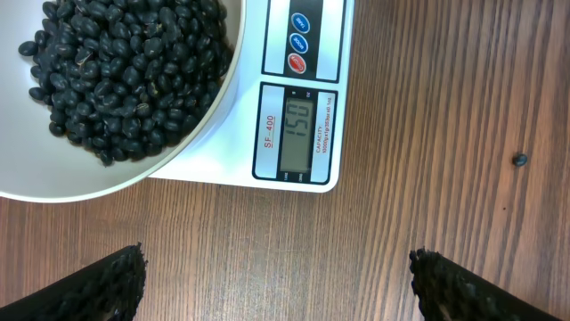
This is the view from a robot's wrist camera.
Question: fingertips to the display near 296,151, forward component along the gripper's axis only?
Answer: 11.6 cm

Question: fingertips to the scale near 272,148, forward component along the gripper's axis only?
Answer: 11.5 cm

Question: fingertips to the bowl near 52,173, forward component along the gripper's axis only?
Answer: 6.0 cm

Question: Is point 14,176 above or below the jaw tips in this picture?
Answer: Above

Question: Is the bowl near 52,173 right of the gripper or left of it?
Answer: Left

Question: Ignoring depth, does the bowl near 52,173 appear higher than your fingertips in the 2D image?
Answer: Yes

